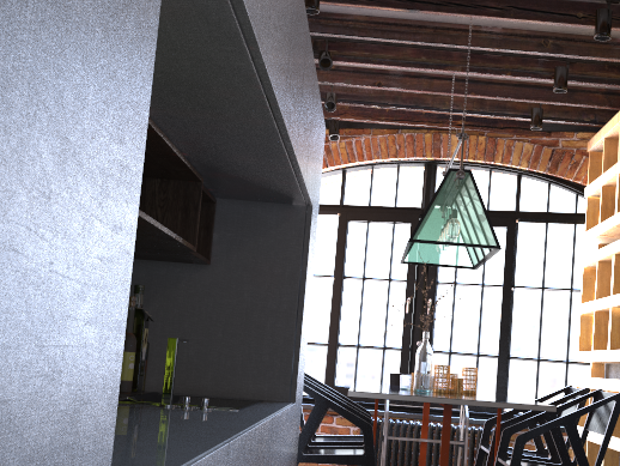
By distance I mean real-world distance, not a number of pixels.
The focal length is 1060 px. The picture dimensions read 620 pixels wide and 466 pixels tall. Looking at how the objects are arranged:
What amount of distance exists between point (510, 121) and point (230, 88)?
5.69m

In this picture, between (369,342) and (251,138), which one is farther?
(369,342)

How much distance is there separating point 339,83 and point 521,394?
3890 cm

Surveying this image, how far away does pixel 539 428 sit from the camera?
15.7 ft

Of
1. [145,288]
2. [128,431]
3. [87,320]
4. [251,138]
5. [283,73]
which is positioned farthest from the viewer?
[145,288]

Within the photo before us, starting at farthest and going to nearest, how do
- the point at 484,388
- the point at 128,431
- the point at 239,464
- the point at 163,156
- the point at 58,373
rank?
1. the point at 484,388
2. the point at 163,156
3. the point at 239,464
4. the point at 128,431
5. the point at 58,373

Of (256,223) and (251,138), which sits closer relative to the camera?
(251,138)

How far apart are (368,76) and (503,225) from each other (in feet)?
5.71

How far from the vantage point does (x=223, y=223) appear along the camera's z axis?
3944 mm

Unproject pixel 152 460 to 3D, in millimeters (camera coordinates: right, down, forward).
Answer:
(-225, 327, 1554)

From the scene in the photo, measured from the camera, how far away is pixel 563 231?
44.5 metres

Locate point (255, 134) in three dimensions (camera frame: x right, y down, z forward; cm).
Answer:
(-14, -25, 275)

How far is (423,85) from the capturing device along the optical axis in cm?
676

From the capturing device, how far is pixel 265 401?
370cm

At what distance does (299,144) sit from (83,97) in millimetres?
2235

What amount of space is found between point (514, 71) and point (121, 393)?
3550mm

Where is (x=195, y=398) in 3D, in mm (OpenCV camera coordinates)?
(-382, 557, 3631)

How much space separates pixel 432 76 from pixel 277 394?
344 centimetres

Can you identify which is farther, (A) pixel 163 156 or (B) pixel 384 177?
(B) pixel 384 177

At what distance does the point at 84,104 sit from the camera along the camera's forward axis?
2.84ft

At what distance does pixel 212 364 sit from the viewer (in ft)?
12.7

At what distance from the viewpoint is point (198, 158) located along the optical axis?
10.4 feet

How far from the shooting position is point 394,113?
25.5ft
